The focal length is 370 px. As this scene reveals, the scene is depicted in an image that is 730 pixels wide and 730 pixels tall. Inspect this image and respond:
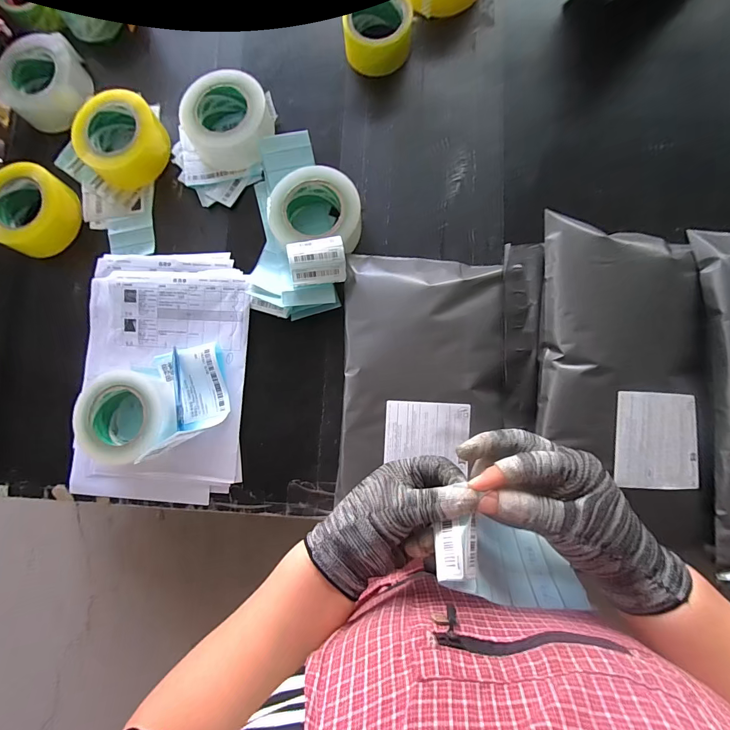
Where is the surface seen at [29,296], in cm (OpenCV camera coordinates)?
(-58.0, -11.5, 63.3)

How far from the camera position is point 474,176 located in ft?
1.844

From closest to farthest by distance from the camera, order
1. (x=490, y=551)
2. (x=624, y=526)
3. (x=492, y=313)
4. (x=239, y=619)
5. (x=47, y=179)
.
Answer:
(x=624, y=526) → (x=239, y=619) → (x=490, y=551) → (x=492, y=313) → (x=47, y=179)

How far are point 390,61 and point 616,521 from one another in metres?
0.655

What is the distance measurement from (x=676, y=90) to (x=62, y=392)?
1.101 meters

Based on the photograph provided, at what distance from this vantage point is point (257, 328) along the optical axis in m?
0.534

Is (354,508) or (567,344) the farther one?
(567,344)

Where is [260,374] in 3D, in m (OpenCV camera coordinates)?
(-0.150, 0.015, 0.529)

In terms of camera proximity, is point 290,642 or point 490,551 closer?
point 290,642

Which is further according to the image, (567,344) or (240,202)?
(240,202)

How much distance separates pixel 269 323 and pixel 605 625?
0.481 meters

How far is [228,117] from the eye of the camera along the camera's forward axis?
593 millimetres

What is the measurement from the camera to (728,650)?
0.786 feet

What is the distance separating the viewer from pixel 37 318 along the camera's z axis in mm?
639

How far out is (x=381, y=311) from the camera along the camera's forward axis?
475 millimetres

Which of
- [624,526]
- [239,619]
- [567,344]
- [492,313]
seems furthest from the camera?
[492,313]

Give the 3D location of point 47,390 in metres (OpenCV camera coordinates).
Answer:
(-0.554, 0.047, 0.630)

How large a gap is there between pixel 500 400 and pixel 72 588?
194.4cm

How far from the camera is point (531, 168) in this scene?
0.553 m

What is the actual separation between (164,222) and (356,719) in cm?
65.2

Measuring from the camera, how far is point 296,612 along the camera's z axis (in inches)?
10.90

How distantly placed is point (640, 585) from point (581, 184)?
1.690 feet

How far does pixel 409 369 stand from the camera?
462 mm
